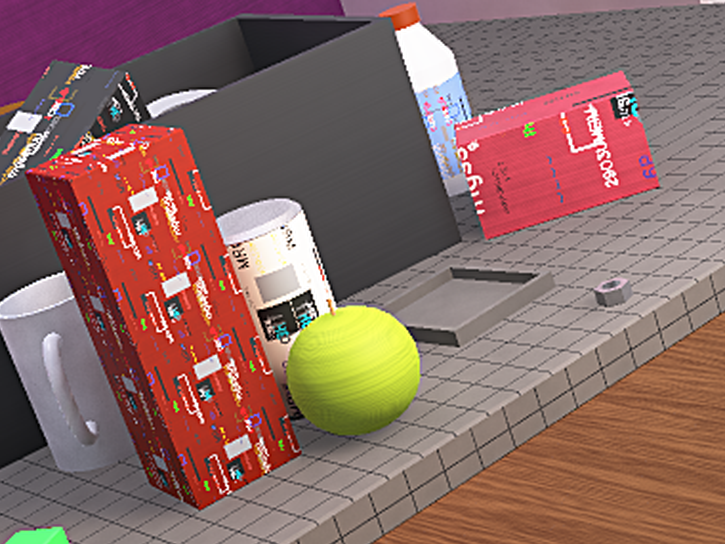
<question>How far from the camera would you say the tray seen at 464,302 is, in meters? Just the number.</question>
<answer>1.22</answer>
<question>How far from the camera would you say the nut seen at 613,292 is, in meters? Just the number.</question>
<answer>1.13</answer>
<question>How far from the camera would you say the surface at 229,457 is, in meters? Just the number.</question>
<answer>1.05</answer>
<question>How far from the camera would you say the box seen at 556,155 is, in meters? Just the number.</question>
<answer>1.32</answer>
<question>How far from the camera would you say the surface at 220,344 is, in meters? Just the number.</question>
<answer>1.04</answer>
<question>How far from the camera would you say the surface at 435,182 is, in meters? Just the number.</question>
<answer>1.34</answer>
